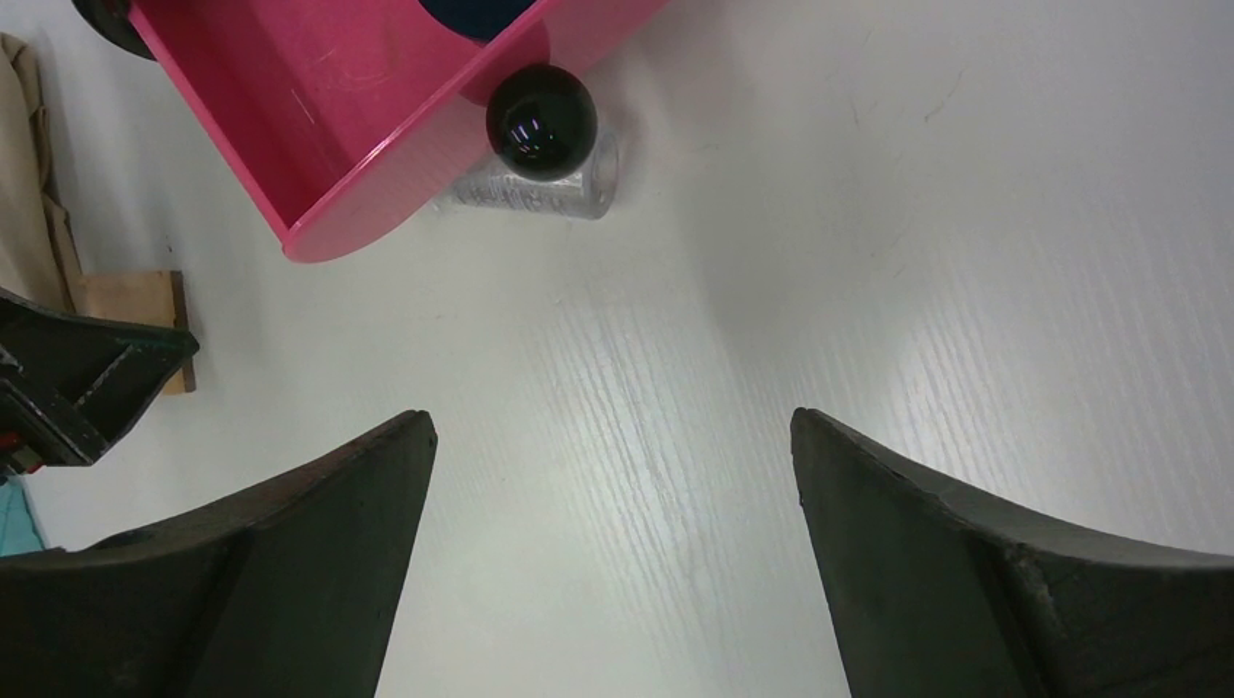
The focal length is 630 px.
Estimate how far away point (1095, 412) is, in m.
0.210
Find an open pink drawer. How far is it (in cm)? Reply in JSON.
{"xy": [364, 117], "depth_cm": 20.5}
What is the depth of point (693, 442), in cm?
25.7
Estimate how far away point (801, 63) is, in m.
0.226
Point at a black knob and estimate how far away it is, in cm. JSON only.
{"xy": [540, 121], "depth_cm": 16.4}
